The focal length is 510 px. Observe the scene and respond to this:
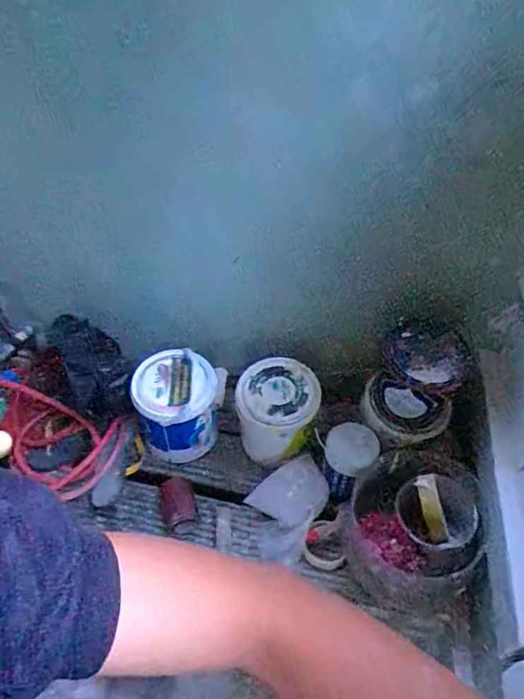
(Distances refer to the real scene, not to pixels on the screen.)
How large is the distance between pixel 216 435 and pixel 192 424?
84mm

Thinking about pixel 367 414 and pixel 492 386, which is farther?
pixel 367 414

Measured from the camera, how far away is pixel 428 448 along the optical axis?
3.319 ft

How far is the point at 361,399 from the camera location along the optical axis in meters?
1.082

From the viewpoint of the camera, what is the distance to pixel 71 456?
3.791ft

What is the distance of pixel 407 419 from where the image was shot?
3.399 ft

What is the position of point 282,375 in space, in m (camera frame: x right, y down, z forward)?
(0.047, 0.059, 1.156)

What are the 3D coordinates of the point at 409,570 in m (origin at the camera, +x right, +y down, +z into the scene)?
(0.275, 0.410, 0.951)

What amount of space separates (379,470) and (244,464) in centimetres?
31.4

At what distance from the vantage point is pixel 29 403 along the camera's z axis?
3.925 ft

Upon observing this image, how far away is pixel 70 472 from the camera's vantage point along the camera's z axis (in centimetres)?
114.6

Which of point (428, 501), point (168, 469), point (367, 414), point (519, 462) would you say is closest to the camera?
point (519, 462)

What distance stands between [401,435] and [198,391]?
1.428 ft

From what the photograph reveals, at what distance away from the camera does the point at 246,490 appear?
119.0 centimetres

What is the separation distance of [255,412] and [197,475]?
23.3 centimetres

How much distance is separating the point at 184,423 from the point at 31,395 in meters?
0.373

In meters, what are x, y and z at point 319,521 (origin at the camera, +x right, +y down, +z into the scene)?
(0.123, 0.364, 1.084)

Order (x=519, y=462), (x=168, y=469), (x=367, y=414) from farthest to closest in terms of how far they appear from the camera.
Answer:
(x=168, y=469)
(x=367, y=414)
(x=519, y=462)

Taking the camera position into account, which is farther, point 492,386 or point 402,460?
point 402,460

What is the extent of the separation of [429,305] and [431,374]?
137 millimetres

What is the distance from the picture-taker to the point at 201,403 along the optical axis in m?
1.110

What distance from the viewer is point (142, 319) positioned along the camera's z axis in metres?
1.155
